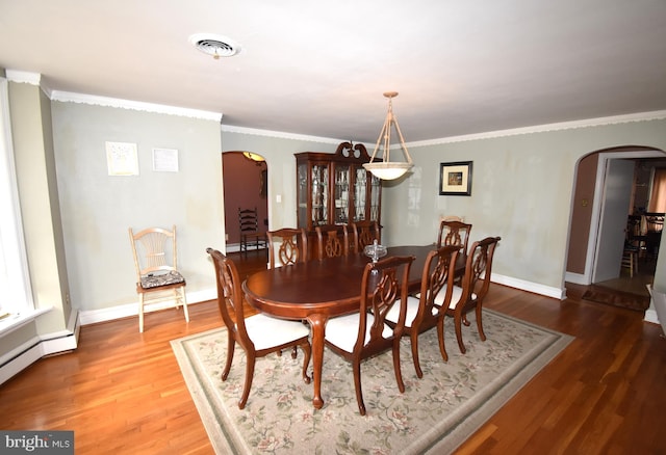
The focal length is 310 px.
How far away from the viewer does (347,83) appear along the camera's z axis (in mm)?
2334

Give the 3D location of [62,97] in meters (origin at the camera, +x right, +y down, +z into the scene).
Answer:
(-2.38, -1.15, 2.71)

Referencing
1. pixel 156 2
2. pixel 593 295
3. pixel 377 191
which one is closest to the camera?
pixel 156 2

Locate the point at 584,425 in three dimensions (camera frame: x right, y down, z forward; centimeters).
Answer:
(151, 119, 185)

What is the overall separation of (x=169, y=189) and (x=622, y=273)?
7.03 meters

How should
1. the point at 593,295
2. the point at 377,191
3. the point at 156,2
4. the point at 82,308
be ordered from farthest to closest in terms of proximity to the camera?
the point at 377,191 > the point at 593,295 > the point at 82,308 > the point at 156,2

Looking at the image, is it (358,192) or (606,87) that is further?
(358,192)

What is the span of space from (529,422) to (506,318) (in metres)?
1.61

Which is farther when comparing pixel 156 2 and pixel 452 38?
pixel 452 38

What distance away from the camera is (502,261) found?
14.5ft

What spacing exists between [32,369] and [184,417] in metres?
1.42

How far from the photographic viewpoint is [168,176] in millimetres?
3258

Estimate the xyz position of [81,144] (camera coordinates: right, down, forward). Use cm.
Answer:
(-232, -76, 284)

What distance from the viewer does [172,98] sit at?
2.84 metres

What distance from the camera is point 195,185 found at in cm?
342

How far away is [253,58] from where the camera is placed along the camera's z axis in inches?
74.8

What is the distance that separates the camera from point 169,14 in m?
1.41

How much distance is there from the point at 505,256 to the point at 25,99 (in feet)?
17.5

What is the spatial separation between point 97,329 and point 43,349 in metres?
0.51

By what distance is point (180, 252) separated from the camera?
11.3ft

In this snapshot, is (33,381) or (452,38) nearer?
(452,38)

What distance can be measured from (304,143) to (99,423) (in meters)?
3.93

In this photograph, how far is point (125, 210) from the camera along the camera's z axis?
10.2 feet
